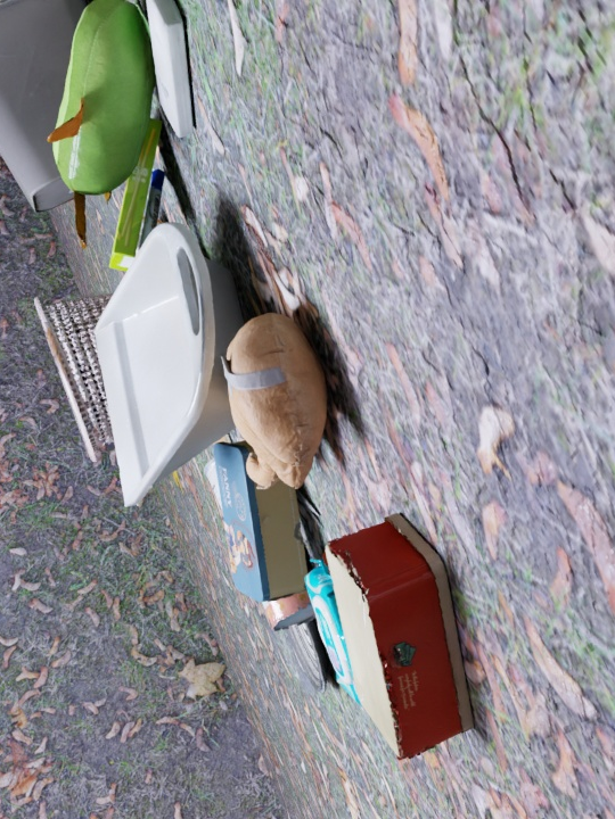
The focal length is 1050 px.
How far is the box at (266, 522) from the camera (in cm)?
111.6
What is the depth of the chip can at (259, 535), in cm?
122.9
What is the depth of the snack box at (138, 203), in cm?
116.6
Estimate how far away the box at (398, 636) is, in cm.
78.5
